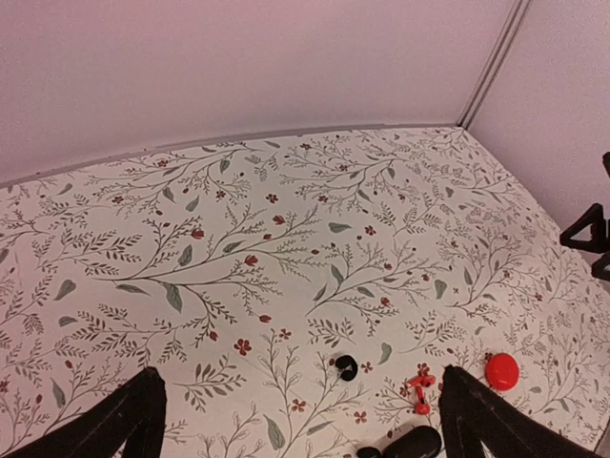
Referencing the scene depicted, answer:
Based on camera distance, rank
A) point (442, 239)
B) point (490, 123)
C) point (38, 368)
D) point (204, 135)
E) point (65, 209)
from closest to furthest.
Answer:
point (38, 368), point (65, 209), point (442, 239), point (204, 135), point (490, 123)

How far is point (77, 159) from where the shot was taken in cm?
42.3

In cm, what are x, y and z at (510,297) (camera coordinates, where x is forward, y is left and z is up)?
(41.4, -31.4, -11.0)

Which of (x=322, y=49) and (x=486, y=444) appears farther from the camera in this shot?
(x=322, y=49)

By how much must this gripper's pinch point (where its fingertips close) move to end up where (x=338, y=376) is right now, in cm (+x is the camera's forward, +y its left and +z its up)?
(20.7, -3.6, -10.0)

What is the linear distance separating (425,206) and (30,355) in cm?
57.4

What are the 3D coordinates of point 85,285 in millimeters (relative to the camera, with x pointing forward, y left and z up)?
(300, 239, -68)

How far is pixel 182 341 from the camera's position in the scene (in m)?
0.291

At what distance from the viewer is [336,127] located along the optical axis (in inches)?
24.26

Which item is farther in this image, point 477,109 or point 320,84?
point 477,109

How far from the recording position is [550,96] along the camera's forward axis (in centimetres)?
57.4

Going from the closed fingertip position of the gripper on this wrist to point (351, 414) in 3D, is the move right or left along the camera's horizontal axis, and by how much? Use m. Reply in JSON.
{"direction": "right", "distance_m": 0.047}

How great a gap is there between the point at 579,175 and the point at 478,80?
0.352 meters

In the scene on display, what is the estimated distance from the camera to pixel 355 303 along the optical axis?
14.24 inches

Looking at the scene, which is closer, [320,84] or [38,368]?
[38,368]

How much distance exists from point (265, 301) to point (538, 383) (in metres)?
0.384

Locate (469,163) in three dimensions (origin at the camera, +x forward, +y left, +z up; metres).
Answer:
(0.644, -0.368, 0.134)

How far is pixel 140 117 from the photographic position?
434 mm

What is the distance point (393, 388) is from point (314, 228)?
0.222 m

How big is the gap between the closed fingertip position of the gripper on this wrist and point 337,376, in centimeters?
23.3

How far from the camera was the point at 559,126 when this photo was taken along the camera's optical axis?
0.574m

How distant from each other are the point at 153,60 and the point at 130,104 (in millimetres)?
76

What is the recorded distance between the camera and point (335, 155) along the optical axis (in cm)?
54.6

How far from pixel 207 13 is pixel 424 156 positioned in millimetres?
471

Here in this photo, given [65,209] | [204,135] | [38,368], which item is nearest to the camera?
[38,368]

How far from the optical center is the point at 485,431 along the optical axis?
0.207 ft

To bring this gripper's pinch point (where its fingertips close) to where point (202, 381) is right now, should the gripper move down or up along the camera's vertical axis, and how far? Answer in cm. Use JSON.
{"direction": "down", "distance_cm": 9.4}
